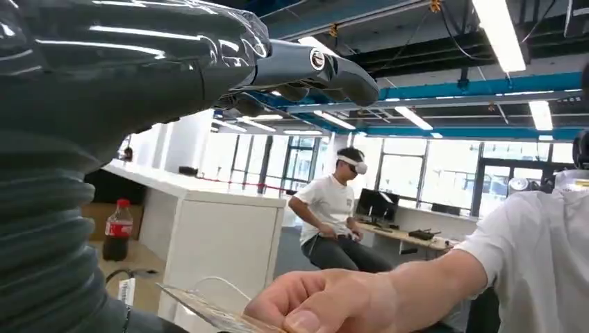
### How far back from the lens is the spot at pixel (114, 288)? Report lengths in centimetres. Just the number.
63.7

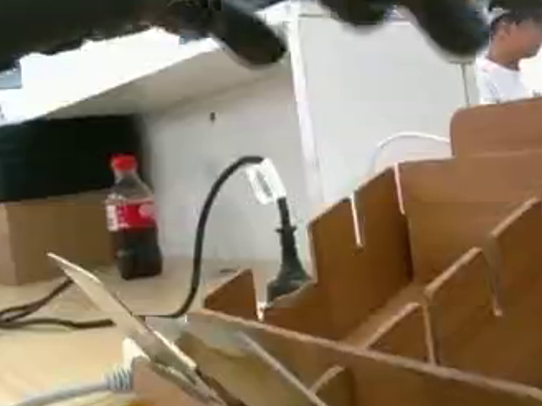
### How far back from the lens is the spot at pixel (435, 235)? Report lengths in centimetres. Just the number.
28.4

